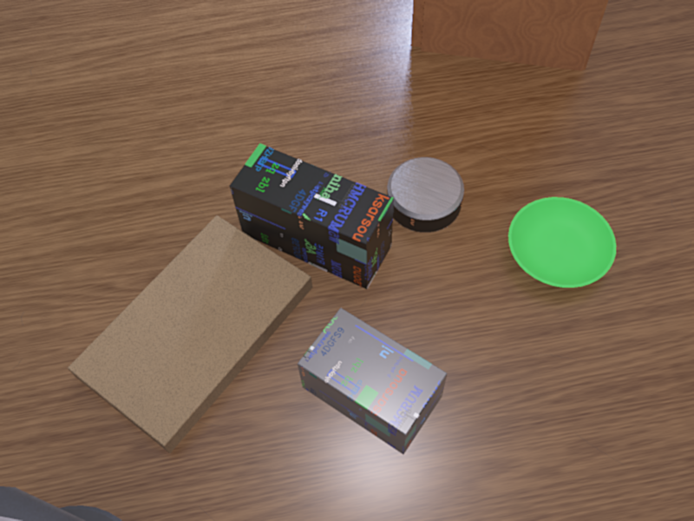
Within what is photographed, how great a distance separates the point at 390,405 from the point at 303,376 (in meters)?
0.10

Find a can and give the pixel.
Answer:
(425, 194)

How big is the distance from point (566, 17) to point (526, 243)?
284 millimetres

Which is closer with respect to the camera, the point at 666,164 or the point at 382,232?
the point at 382,232

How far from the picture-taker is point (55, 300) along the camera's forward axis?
82.2 centimetres

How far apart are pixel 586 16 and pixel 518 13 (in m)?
0.08

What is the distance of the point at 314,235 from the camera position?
2.541ft

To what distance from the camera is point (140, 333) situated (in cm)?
77.2

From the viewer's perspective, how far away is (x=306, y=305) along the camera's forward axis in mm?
811

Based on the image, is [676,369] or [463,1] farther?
[463,1]

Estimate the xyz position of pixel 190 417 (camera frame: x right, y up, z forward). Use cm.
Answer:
(-15.0, -15.0, 72.8)

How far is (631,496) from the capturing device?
0.70 meters

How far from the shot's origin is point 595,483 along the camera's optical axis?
709 millimetres

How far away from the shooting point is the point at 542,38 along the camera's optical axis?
93.4 centimetres

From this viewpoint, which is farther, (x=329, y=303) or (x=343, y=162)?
(x=343, y=162)

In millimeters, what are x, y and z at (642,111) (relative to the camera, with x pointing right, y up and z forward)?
(362, 182, 930)

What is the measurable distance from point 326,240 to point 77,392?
29.5 cm

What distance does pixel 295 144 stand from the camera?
3.020 ft
